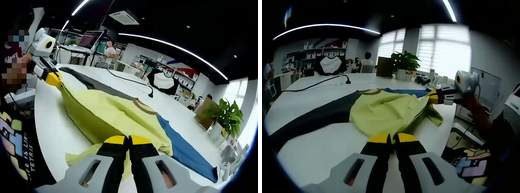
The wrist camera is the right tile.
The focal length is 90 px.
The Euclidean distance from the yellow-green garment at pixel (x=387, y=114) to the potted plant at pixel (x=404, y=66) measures 81 cm.
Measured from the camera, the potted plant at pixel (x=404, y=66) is 94 cm away.
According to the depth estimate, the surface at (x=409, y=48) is 264 cm from the camera.
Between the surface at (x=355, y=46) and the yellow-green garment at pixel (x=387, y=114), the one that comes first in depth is the yellow-green garment at pixel (x=387, y=114).
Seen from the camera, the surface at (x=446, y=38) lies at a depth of 167 cm.
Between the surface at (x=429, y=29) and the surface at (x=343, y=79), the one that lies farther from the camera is the surface at (x=429, y=29).
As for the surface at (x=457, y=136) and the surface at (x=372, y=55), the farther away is the surface at (x=372, y=55).
